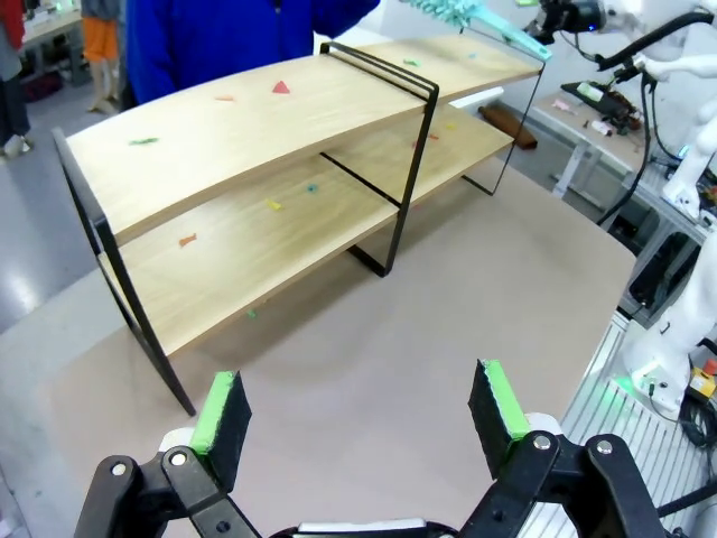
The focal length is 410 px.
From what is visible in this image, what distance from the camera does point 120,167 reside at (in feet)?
1.083

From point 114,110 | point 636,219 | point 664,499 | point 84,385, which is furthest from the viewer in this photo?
point 114,110

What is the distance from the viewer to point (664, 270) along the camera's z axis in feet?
6.211

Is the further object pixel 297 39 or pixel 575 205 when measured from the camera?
pixel 575 205

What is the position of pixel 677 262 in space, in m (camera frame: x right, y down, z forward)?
(1.834, -0.070, 1.825)

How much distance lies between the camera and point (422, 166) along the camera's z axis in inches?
27.39

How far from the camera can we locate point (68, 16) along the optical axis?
2.143 m

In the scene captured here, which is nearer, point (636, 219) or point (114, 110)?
point (636, 219)

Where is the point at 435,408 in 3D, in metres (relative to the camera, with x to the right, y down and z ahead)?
(0.115, 0.199, 0.577)

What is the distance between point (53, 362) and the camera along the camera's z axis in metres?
1.299

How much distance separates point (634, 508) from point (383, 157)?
0.684 metres

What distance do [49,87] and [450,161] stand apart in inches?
157.30

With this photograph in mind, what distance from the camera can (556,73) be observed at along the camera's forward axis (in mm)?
2758

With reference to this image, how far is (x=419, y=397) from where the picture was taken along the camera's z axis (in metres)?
0.587

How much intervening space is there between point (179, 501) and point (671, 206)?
6.581 ft

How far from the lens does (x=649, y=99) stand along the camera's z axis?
2.087 m

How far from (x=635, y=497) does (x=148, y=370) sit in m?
0.624

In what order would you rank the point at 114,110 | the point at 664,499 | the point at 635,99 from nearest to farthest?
the point at 664,499, the point at 635,99, the point at 114,110

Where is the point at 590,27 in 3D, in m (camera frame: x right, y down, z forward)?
(0.380, -0.403, 0.496)

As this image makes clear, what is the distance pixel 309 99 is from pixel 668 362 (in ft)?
2.975

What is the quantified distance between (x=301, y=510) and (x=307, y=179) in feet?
1.592

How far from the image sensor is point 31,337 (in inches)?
52.99
